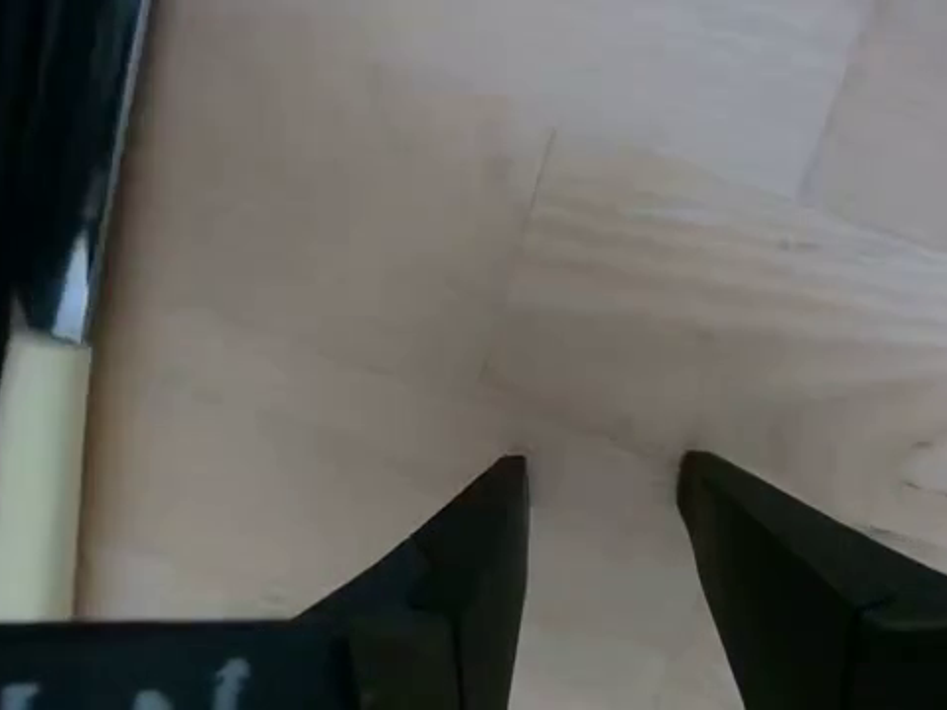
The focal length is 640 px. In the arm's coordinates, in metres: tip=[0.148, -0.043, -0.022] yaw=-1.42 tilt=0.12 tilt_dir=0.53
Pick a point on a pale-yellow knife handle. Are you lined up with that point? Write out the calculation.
Pale-yellow knife handle: at (14, 588)
Spot straight below the gripper: (602, 472)
Gap right in the picture: about -0.099 m
Gap up in the picture: about -0.018 m
Picture right, in the arm's axes = (cos(yaw), sin(yaw)) = (cos(-1.42), sin(-1.42)) = (0.150, -0.989)
Picture up, in the arm's axes = (-sin(yaw), cos(yaw)) = (0.989, 0.150)
Move = gap right * picture right + gap up * picture up = -0.099 * (0.150, -0.989) + (-0.018) * (0.989, 0.150) = (-0.033, 0.095) m
Target = tip + move = (0.148, -0.043) + (-0.033, 0.095) = (0.115, 0.052) m
Length of the move = sqrt((-0.033)^2 + 0.095^2) = 0.101 m
Lined up (within 0.02 m)? 0.101 >= 0.02, so no
